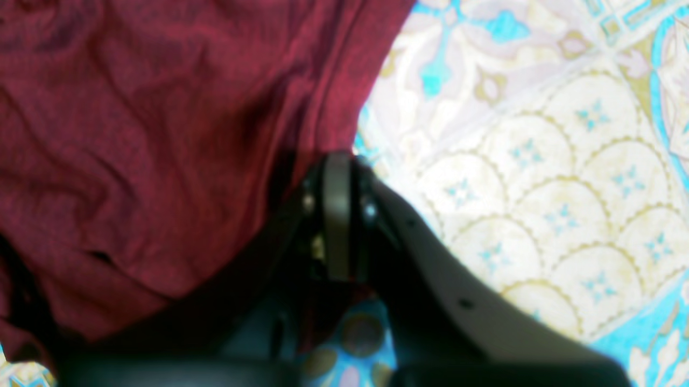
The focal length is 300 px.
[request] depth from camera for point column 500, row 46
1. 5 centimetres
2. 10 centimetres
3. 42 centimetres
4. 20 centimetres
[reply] 2
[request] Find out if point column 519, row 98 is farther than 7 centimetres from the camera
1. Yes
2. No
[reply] 1
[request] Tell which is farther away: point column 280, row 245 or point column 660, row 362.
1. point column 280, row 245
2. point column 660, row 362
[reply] 2
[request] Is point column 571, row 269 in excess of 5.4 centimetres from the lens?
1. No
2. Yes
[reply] 2
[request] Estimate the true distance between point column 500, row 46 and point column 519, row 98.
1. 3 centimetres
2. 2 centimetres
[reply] 2
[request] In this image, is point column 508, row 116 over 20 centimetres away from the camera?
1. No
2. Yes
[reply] 1
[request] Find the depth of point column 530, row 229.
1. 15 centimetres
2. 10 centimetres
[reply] 2
